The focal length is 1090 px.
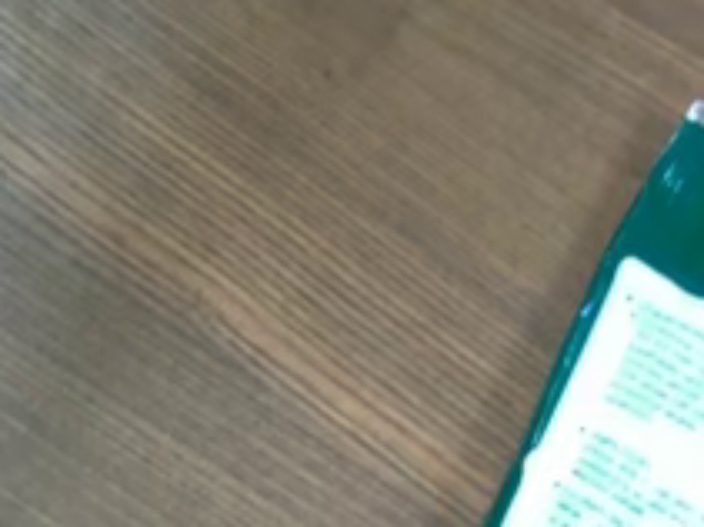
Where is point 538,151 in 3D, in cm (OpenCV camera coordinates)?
(4.8, -3.0, 29.6)

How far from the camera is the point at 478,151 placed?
0.959 ft

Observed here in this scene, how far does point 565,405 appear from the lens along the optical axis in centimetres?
27.6

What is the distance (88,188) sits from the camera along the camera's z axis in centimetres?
26.7

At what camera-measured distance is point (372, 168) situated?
28.5cm

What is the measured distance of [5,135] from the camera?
0.866ft

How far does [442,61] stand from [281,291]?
7.6 centimetres

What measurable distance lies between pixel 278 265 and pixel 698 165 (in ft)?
0.370

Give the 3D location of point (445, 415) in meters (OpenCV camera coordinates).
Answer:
(0.022, 0.037, 0.280)

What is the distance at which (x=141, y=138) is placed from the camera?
0.272 meters

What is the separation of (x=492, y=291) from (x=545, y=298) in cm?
1.4

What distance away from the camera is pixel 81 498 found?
25.6cm

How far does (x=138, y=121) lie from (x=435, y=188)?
7.9cm

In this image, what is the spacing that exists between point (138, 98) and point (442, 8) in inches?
3.39

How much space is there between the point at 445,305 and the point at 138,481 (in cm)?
8.9

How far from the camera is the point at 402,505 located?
10.78 inches

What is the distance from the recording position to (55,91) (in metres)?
0.269

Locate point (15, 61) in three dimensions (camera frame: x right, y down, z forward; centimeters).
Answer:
(-8.7, -5.2, 26.7)
